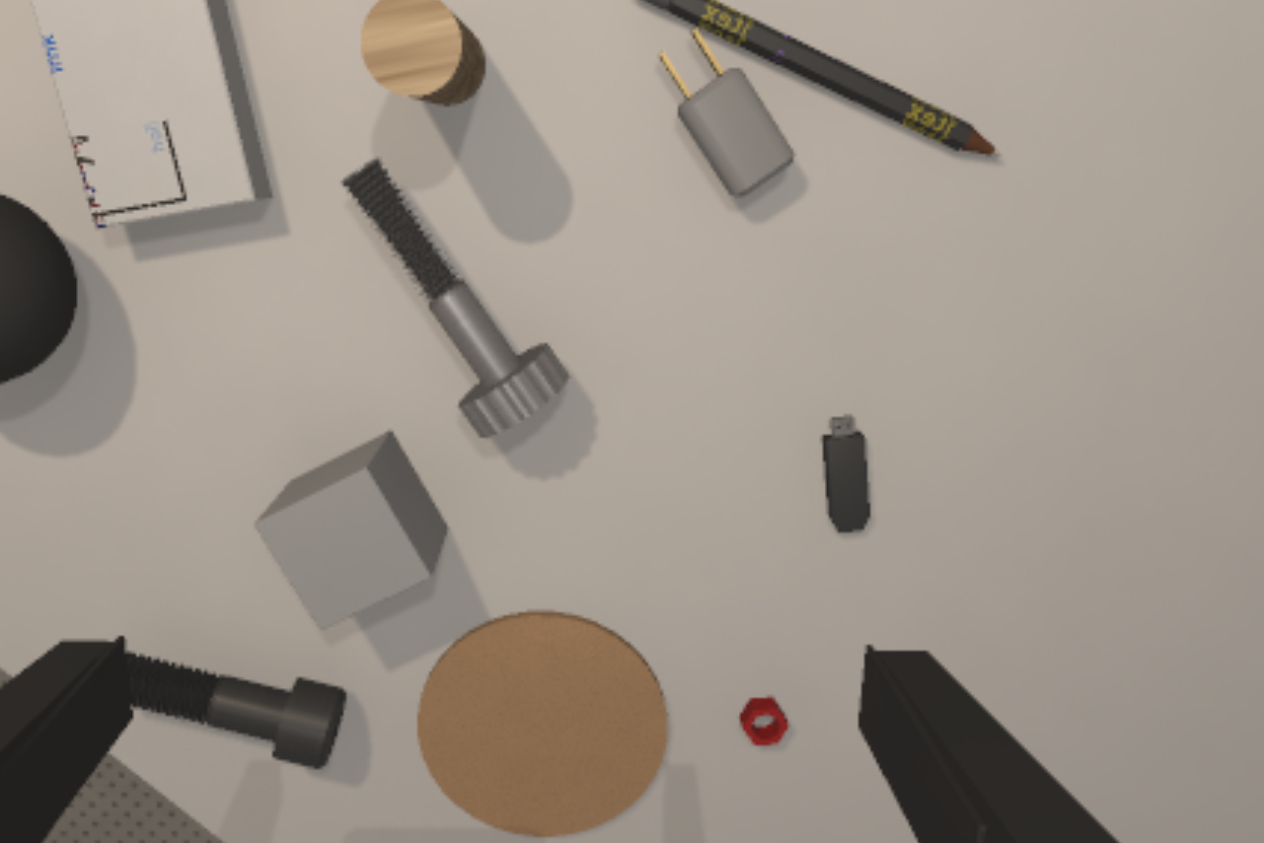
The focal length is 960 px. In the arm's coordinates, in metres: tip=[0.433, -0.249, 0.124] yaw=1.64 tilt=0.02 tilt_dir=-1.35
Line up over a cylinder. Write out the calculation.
Cylinder: pixel (421, 48)
Going straight down, the gripper lands at: (547, 350)
Offset right in the image ≈ -0.033 m
Offset up in the image ≈ 0.094 m
Image right, in the arm's axes = (cos(yaw), sin(yaw)) = (cos(1.64), sin(1.64)) = (-0.069, 0.998)
Image up, in the arm's axes = (-sin(yaw), cos(yaw)) = (-0.998, -0.069)
Move = offset right × image right + offset up × image up = -0.033 × (-0.069, 0.998) + 0.094 × (-0.998, -0.069) = (-0.092, -0.039) m
New position = tip + move = (0.433, -0.249) + (-0.092, -0.039) = (0.341, -0.288) m
Length of the move = √((-0.092)² + (-0.039)²) = 0.100 m
Already lined up (within 0.02 m)? 0.100 ≥ 0.02, so no
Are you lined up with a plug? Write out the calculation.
Plug: pixel (845, 477)
Going straight down, the gripper lands at: (547, 350)
Offset right in the image ≈ 0.111 m
Offset up in the image ≈ -0.050 m
Image right, in the arm's axes = (cos(yaw), sin(yaw)) = (cos(1.64), sin(1.64)) = (-0.069, 0.998)
Image up, in the arm's axes = (-sin(yaw), cos(yaw)) = (-0.998, -0.069)
Move = offset right × image right + offset up × image up = 0.111 × (-0.069, 0.998) + (-0.050) × (-0.998, -0.069) = (0.042, 0.114) m
New position = tip + move = (0.433, -0.249) + (0.042, 0.114) = (0.475, -0.135) m
Length of the move = √(0.042² + 0.114²) = 0.121 m
Lined up (within 0.02 m)? 0.121 ≥ 0.02, so no
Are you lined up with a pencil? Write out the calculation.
Pencil: pixel (809, 63)
Going straight down, the gripper lands at: (547, 350)
Offset right in the image ≈ 0.086 m
Offset up in the image ≈ 0.096 m
Image right, in the arm's axes = (cos(yaw), sin(yaw)) = (cos(1.64), sin(1.64)) = (-0.069, 0.998)
Image up, in the arm's axes = (-sin(yaw), cos(yaw)) = (-0.998, -0.069)
Move = offset right × image right + offset up × image up = 0.086 × (-0.069, 0.998) + 0.096 × (-0.998, -0.069) = (-0.102, 0.079) m
New position = tip + move = (0.433, -0.249) + (-0.102, 0.079) = (0.331, -0.170) m
Length of the move = √((-0.102)² + 0.079²) = 0.129 m
Lined up (within 0.02 m)? 0.129 ≥ 0.02, so no
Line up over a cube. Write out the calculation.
Cube: pixel (353, 530)
Going straight down, the gripper lands at: (547, 350)
Offset right in the image ≈ -0.063 m
Offset up in the image ≈ -0.058 m
Image right, in the arm's axes = (cos(yaw), sin(yaw)) = (cos(1.64), sin(1.64)) = (-0.069, 0.998)
Image up, in the arm's axes = (-sin(yaw), cos(yaw)) = (-0.998, -0.069)
Move = offset right × image right + offset up × image up = -0.063 × (-0.069, 0.998) + (-0.058) × (-0.998, -0.069) = (0.062, -0.059) m
New position = tip + move = (0.433, -0.249) + (0.062, -0.059) = (0.495, -0.308) m
Length of the move = √(0.062² + (-0.059)²) = 0.086 m
Already lined up (within 0.02 m)? 0.086 ≥ 0.02, so no
